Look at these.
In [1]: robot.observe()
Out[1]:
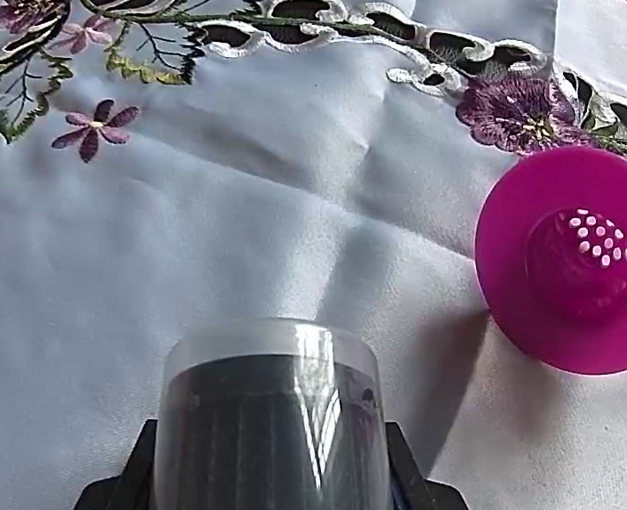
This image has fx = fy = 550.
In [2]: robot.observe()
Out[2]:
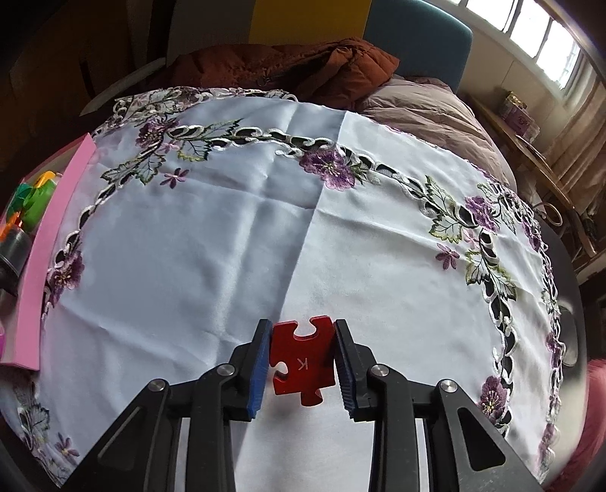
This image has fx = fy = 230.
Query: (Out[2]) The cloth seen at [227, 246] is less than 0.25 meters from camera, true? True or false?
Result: true
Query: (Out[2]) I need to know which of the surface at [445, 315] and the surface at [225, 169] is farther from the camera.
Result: the surface at [225, 169]
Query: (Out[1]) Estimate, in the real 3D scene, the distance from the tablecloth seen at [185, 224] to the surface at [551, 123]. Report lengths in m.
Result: 0.130 meters
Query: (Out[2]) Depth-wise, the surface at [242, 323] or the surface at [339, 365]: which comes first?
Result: the surface at [339, 365]
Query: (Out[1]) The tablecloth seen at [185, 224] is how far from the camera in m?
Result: 0.148 meters
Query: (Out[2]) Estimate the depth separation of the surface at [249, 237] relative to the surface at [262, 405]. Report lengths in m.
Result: 0.050 meters
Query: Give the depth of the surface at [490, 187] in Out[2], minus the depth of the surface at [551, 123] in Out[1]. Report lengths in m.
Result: 0.087 meters
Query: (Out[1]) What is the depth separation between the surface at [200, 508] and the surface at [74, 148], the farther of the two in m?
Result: 0.086 meters
